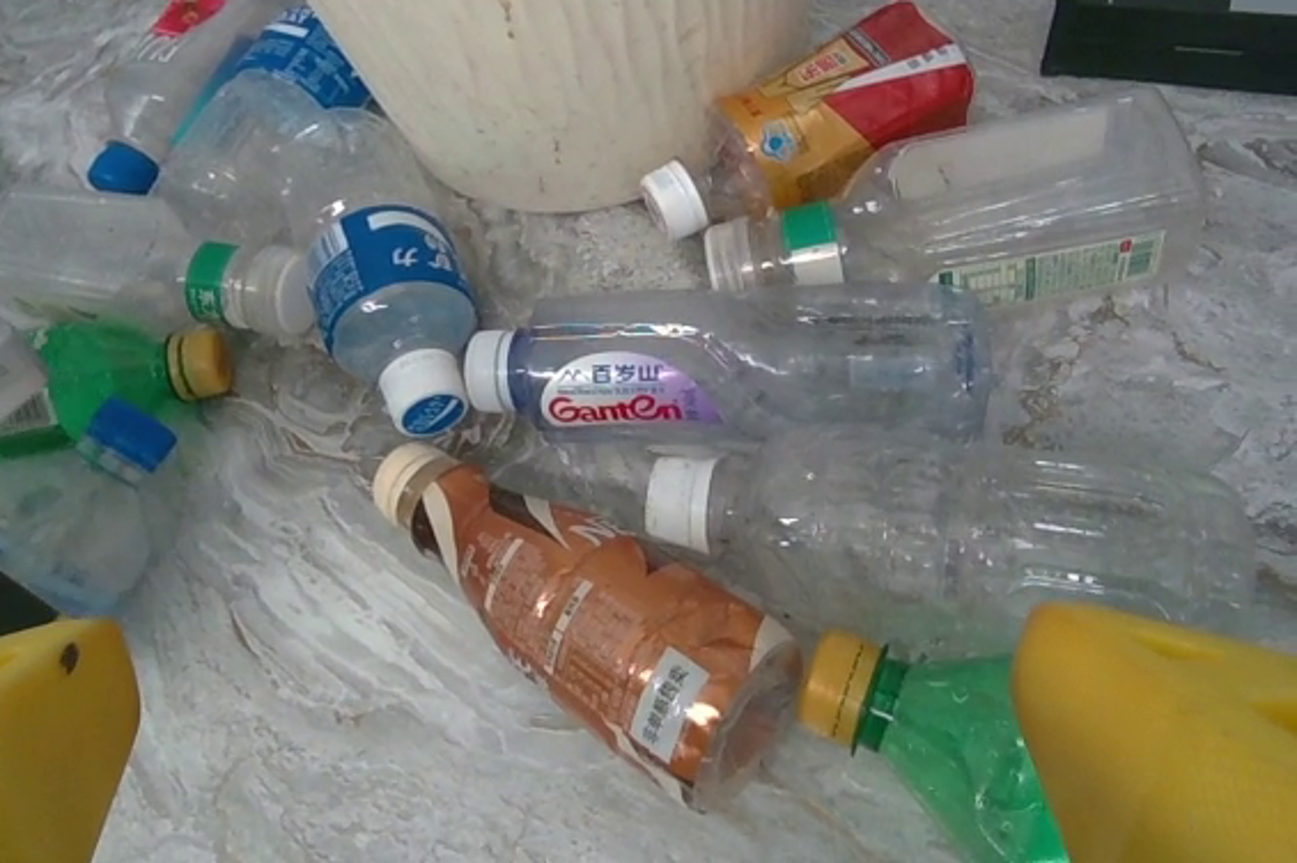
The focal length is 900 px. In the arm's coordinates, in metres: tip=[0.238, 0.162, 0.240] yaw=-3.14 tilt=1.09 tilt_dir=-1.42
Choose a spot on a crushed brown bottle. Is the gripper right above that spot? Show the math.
Crushed brown bottle: at (609, 627)
Spot straight below the gripper: (772, 851)
Offset right in the image ≈ -0.033 m
Offset up in the image ≈ 0.052 m
Image right, in the arm's axes = (cos(yaw), sin(yaw)) = (cos(-3.14), sin(-3.14)) = (-1.000, -0.002)
Image up, in the arm's axes = (-sin(yaw), cos(yaw)) = (0.002, -1.000)
Move = offset right × image right + offset up × image up = -0.033 × (-1.000, -0.002) + 0.052 × (0.002, -1.000) = (0.033, -0.052) m
New position = tip + move = (0.238, 0.162) + (0.033, -0.052) = (0.271, 0.110) m
Distance to move = √(0.033² + (-0.052)²) = 0.062 m
Lined up (within 0.02 m)? 0.062 ≥ 0.02, so no
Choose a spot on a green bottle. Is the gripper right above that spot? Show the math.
Green bottle: at (953, 749)
Spot straight below the gripper: (772, 851)
Offset right in the image ≈ 0.053 m
Offset up in the image ≈ 0.017 m
Image right, in the arm's axes = (cos(yaw), sin(yaw)) = (cos(-3.14), sin(-3.14)) = (-1.000, -0.002)
Image up, in the arm's axes = (-sin(yaw), cos(yaw)) = (0.002, -1.000)
Move = offset right × image right + offset up × image up = 0.053 × (-1.000, -0.002) + 0.017 × (0.002, -1.000) = (-0.053, -0.017) m
New position = tip + move = (0.238, 0.162) + (-0.053, -0.017) = (0.185, 0.145) m
Distance to move = √((-0.053)² + (-0.017)²) = 0.056 m
Lined up (within 0.02 m)? 0.056 ≥ 0.02, so no
